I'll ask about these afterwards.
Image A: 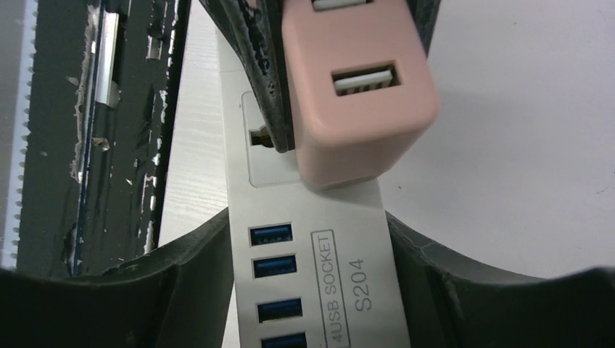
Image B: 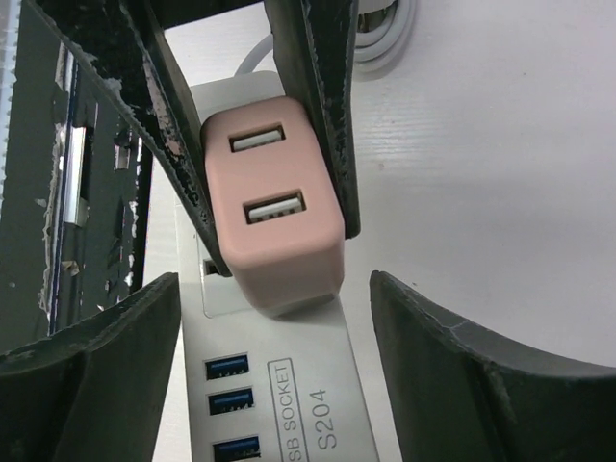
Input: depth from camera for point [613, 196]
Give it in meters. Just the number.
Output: 0.224
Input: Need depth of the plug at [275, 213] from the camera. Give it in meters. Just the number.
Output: 0.086
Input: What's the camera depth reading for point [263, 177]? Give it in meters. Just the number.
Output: 0.088
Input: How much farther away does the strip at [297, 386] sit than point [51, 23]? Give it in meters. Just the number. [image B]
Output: 0.044
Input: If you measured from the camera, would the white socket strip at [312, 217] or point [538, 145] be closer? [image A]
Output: white socket strip at [312, 217]
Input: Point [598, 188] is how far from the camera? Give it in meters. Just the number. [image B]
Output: 0.226
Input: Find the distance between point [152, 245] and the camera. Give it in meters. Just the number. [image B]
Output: 0.271
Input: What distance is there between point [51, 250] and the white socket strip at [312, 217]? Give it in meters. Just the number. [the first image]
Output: 0.262
